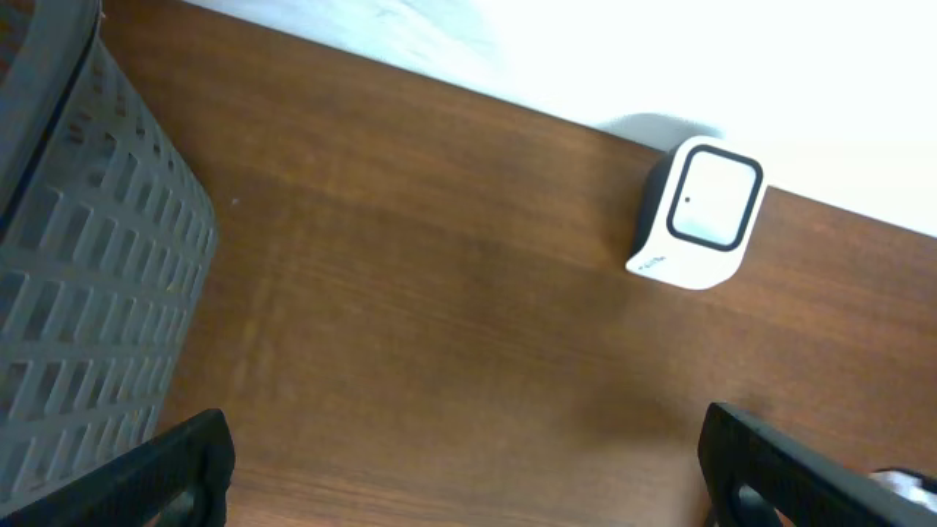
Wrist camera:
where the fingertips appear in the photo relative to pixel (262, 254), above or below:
Below
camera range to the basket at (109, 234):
25.2 cm
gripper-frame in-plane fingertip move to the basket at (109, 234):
Left 19.3 cm and down 2.4 cm
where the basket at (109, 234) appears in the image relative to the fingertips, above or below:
Above
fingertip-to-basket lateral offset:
Left 19.3 cm
